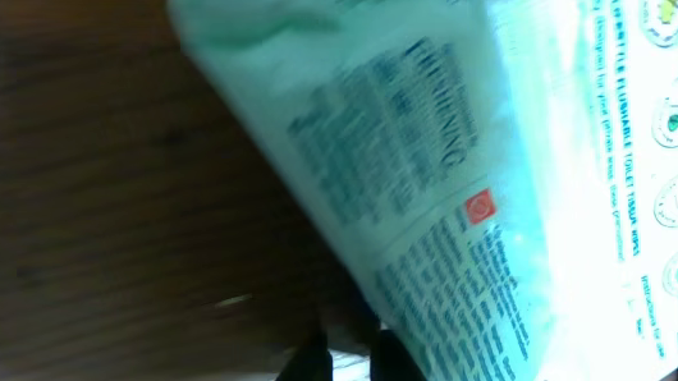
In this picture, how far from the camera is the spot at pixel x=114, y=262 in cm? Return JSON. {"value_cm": 8.2}
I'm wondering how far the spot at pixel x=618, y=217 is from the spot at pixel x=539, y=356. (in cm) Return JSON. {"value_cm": 3.6}
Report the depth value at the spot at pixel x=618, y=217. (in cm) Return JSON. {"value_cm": 9.2}
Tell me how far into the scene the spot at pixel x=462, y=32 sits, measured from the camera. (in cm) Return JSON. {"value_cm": 7.3}
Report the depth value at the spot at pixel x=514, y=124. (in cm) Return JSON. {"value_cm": 8.0}
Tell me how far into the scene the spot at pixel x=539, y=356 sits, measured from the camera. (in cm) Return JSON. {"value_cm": 9.0}
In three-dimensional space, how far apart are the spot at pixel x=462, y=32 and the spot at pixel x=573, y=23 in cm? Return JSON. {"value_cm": 2.5}
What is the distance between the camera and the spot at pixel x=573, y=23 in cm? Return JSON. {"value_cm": 7.9}
